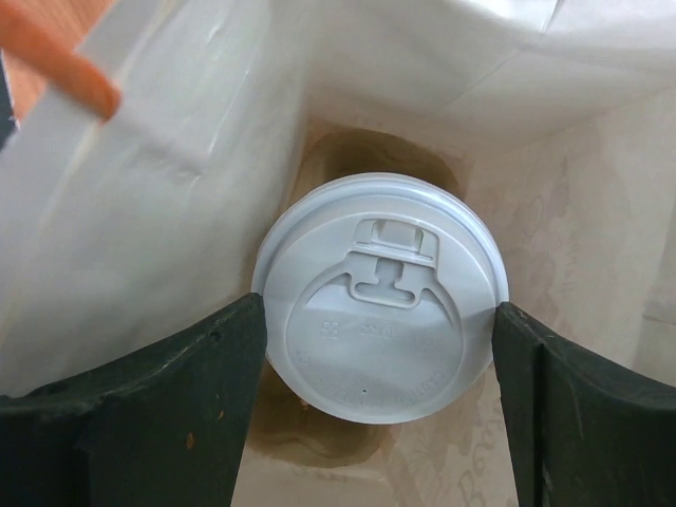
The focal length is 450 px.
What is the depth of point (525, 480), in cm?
10.8
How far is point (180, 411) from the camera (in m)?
0.090
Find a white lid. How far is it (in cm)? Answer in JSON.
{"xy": [380, 279], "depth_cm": 14.3}
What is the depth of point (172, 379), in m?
0.086
